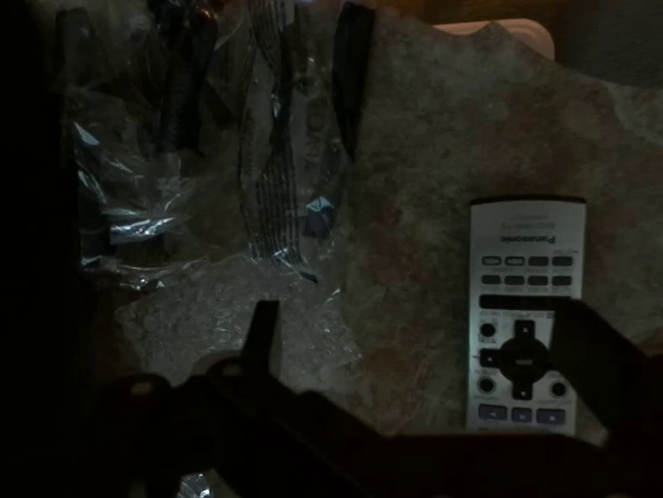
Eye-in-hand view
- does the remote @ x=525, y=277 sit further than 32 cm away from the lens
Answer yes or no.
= No.
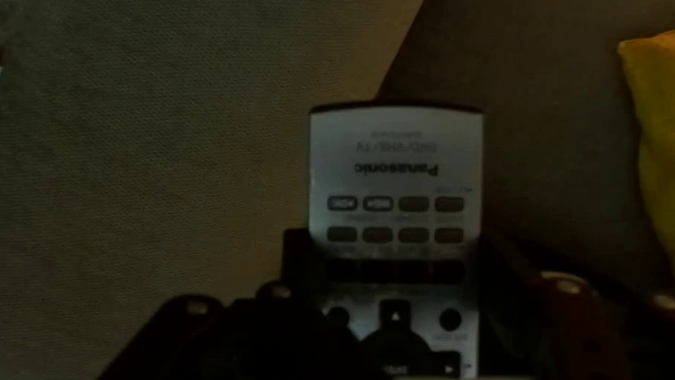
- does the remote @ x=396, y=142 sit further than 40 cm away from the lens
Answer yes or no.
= No.
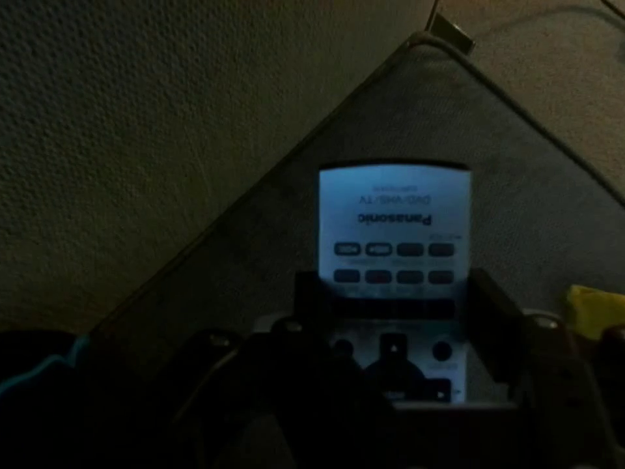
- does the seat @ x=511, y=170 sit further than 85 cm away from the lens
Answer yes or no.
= No.
